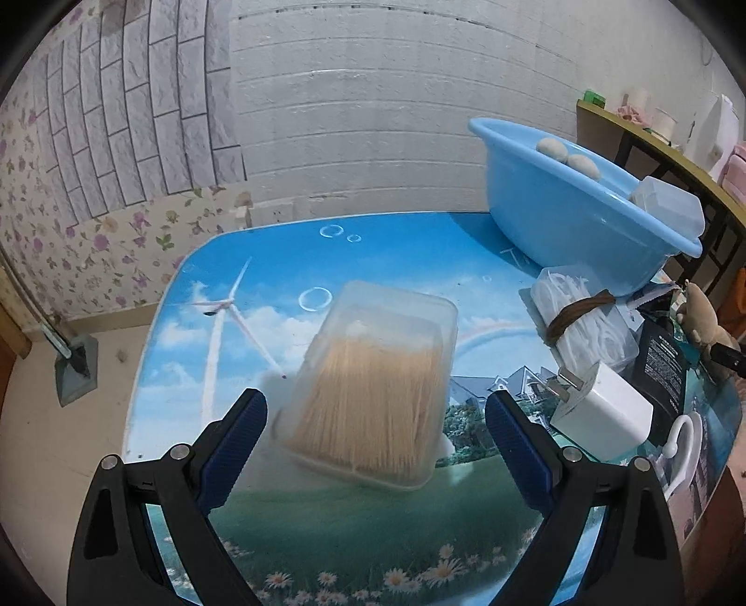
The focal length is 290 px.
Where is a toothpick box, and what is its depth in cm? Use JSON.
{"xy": [373, 387], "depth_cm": 13.7}
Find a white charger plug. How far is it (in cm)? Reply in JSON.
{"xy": [602, 415], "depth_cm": 9.0}
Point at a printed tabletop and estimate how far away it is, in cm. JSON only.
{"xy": [299, 261], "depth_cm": 20.4}
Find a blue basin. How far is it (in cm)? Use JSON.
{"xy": [560, 229], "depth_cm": 16.3}
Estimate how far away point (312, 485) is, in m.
0.104
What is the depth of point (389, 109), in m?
0.511
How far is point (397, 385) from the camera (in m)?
0.139
